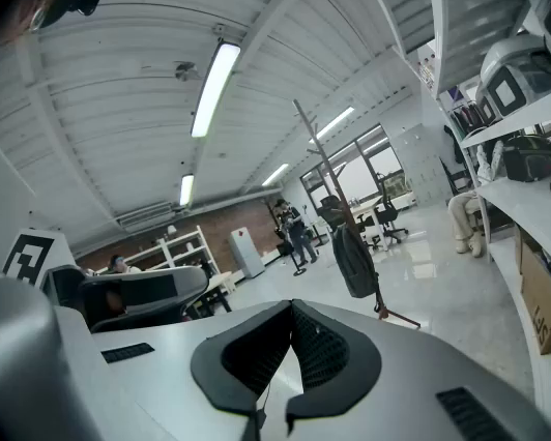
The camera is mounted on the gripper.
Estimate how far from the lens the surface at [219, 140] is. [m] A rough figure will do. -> approx. 2.6 metres
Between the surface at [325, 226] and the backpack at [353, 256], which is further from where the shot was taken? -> the surface at [325, 226]
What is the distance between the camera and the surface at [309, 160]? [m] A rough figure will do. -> approx. 4.9 metres
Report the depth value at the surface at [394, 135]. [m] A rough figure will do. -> approx. 3.0 metres
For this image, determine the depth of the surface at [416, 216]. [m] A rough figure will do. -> approx. 2.5 metres
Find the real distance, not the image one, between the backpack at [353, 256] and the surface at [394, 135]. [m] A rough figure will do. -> approx. 4.2 metres
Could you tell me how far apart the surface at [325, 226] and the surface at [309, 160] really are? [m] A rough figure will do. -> approx. 3.0 metres
